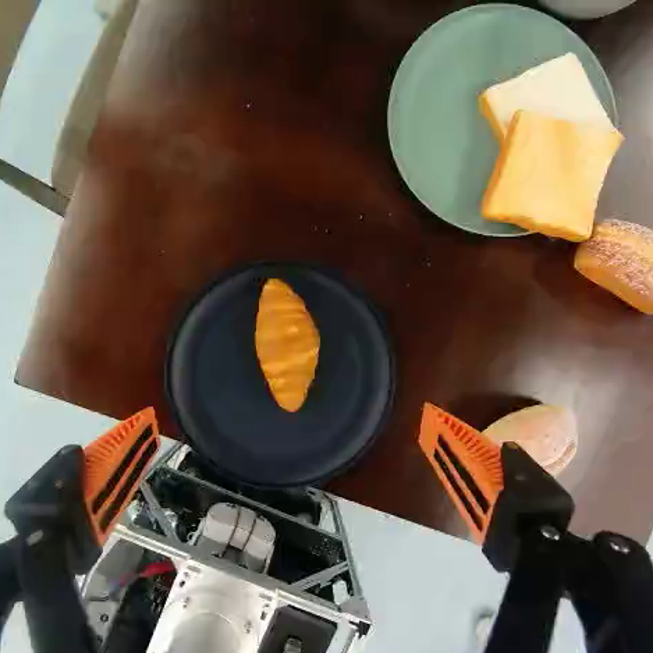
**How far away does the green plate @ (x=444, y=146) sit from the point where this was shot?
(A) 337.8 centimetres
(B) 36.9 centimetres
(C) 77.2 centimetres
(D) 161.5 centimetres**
(B) 36.9 centimetres

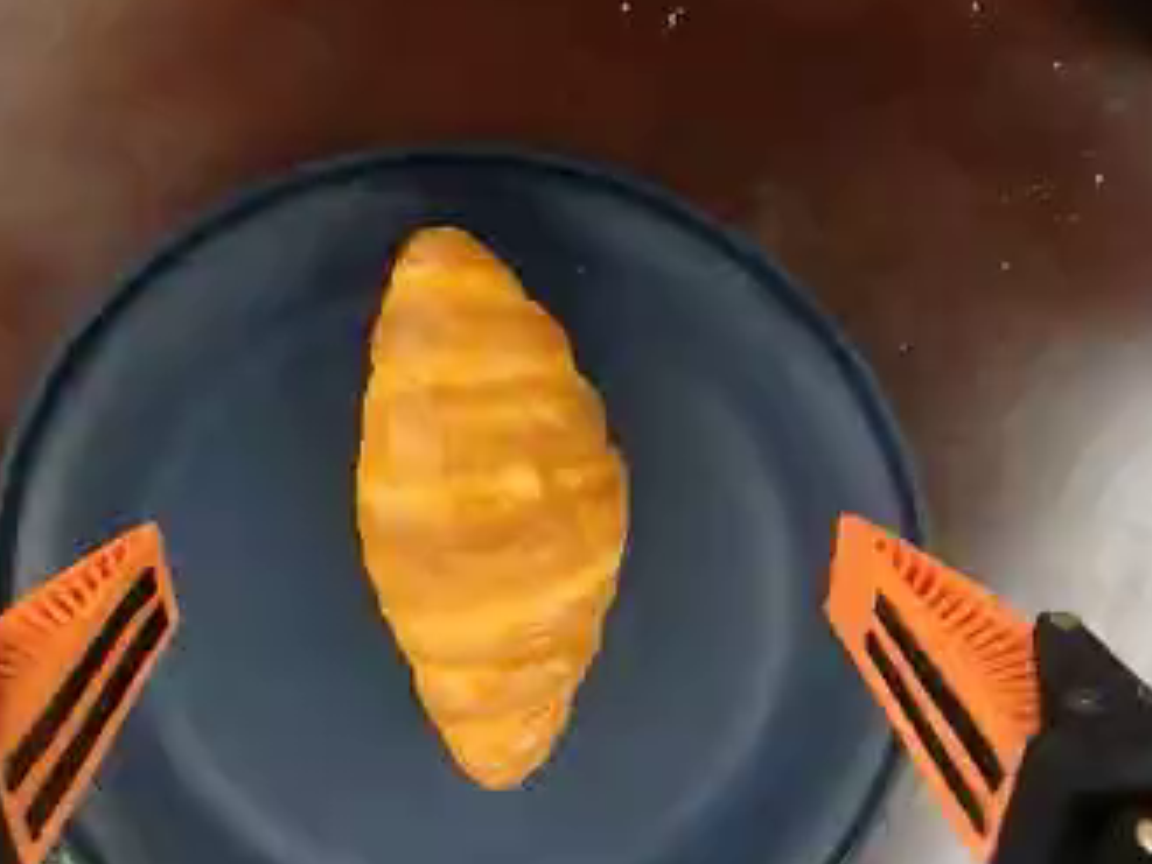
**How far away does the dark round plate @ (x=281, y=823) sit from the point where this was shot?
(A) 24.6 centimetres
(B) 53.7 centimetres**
(A) 24.6 centimetres

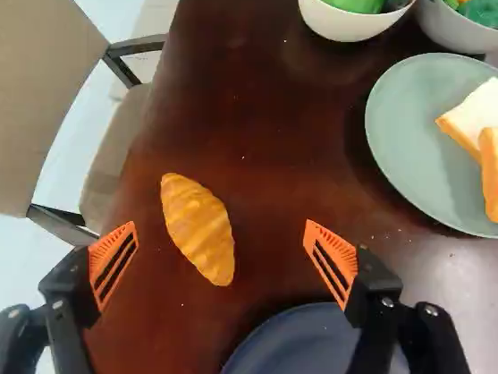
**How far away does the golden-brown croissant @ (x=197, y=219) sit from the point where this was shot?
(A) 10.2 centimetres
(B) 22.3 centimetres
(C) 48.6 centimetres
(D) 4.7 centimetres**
(B) 22.3 centimetres

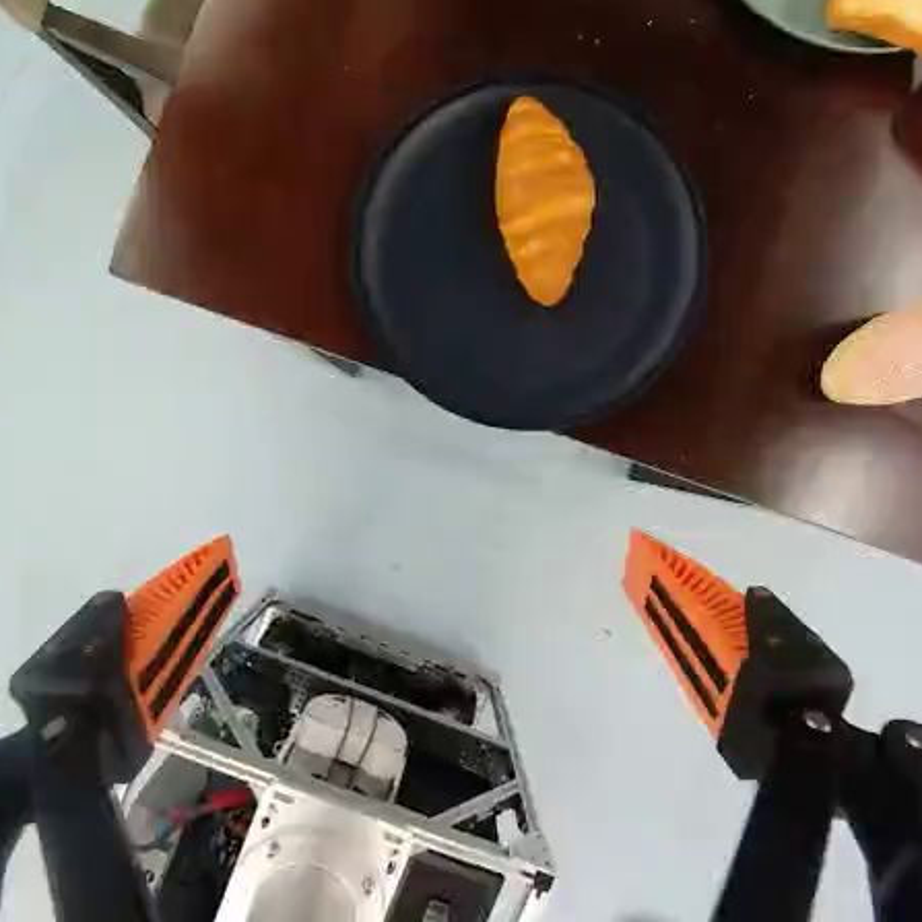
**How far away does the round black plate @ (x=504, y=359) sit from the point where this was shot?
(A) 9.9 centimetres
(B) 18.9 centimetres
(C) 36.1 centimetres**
(C) 36.1 centimetres

